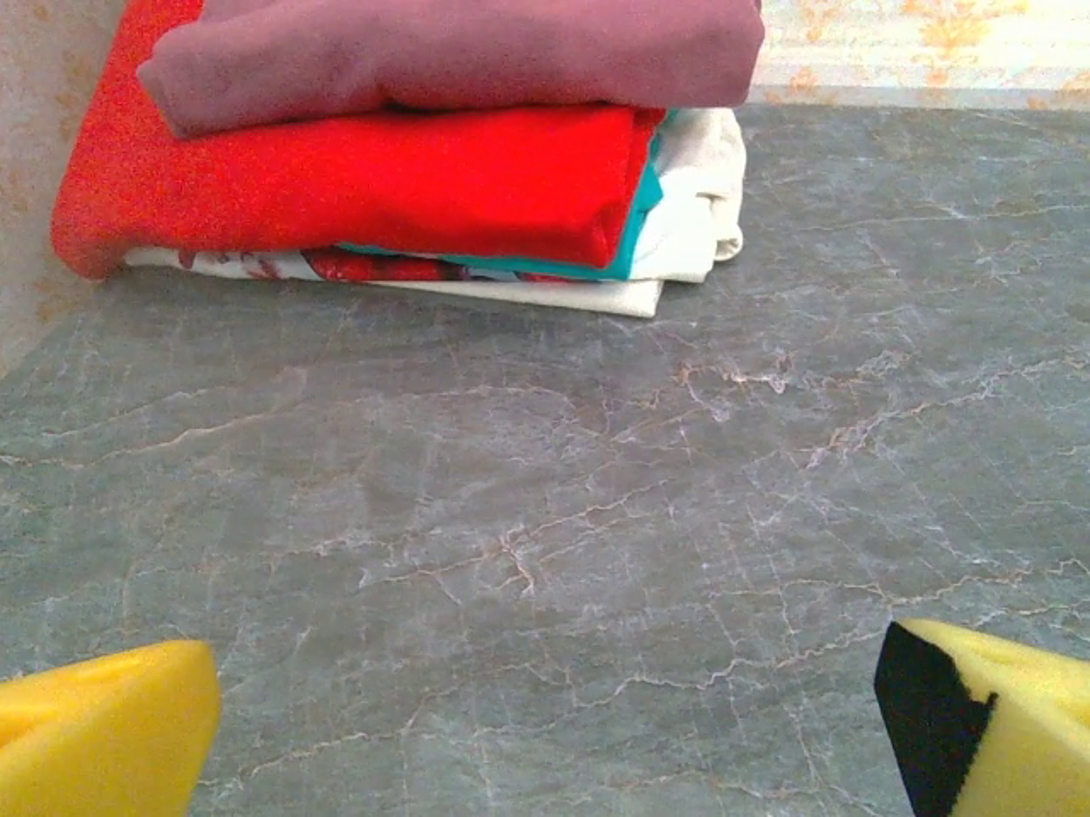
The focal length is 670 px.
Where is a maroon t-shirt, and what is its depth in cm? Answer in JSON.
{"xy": [458, 60], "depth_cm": 23.6}
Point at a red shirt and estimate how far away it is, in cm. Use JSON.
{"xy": [358, 177], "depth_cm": 23.9}
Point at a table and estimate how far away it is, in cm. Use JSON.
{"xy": [562, 543], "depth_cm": 19.7}
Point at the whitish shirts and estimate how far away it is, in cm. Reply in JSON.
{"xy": [700, 188], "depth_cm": 28.1}
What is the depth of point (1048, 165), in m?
0.31
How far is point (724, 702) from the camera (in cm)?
16.4
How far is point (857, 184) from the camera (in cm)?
31.0
